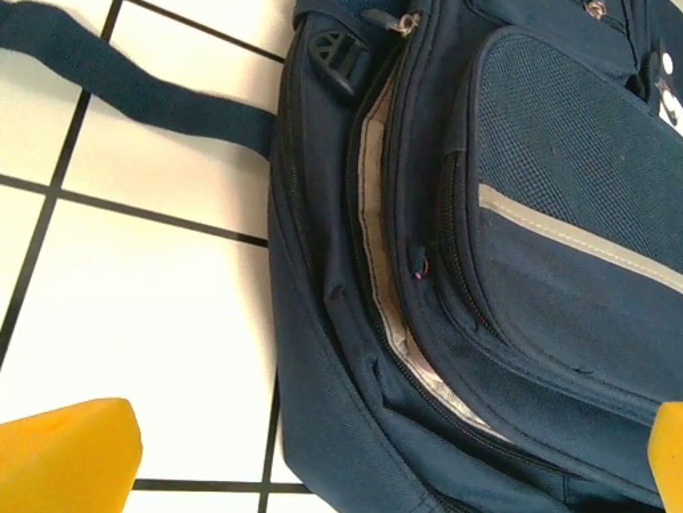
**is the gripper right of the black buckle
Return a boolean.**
true

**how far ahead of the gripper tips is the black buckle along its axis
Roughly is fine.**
192 mm

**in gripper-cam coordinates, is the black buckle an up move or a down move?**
up

